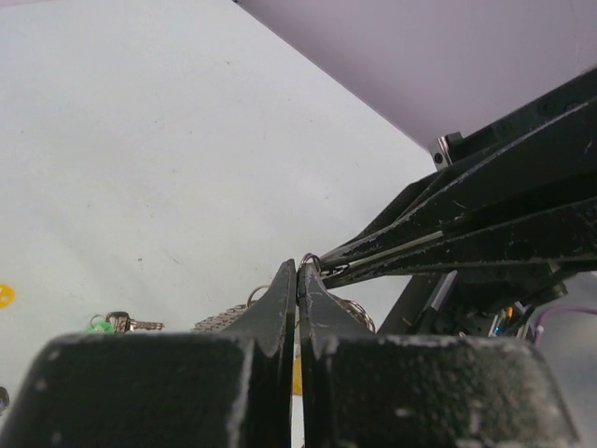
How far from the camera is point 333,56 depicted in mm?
776

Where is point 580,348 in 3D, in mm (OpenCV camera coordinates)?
(414, 181, 535)

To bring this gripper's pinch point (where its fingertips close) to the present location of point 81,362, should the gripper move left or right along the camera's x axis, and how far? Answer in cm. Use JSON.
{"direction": "left", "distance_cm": 1.8}

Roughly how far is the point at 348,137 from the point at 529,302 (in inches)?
14.74

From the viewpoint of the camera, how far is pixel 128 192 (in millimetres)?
430

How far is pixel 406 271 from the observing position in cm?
15.2

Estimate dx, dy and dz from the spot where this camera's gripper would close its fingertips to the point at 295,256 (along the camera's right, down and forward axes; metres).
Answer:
(-0.006, 0.019, 0.310)

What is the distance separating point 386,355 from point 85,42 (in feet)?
2.23

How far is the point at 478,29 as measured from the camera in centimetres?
60.4

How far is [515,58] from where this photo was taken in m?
0.60

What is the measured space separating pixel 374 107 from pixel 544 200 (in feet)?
2.30

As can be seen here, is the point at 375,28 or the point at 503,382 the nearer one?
the point at 503,382

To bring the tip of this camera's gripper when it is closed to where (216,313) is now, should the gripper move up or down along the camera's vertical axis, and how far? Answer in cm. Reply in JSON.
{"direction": "down", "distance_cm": 7.4}

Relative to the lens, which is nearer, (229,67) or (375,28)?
(229,67)

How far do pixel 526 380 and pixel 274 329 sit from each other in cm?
5.7

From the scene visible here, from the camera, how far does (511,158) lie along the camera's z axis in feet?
0.43

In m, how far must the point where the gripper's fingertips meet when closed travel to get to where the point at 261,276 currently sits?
0.28

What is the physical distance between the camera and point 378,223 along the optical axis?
0.18m

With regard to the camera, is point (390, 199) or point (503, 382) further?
point (390, 199)

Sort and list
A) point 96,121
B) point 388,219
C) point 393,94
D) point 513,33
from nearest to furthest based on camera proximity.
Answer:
point 388,219 < point 96,121 < point 513,33 < point 393,94

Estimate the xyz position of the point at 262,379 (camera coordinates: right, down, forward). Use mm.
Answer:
(-5, 20, 47)

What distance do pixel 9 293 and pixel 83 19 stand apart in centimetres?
47.1

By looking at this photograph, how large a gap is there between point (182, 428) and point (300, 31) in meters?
0.88

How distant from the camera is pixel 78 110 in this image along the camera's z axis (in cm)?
47.2

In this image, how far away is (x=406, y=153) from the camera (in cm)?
67.0

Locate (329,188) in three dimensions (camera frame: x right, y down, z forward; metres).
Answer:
(0.042, -0.058, 0.550)

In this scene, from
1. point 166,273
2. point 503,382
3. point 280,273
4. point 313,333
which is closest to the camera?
point 503,382
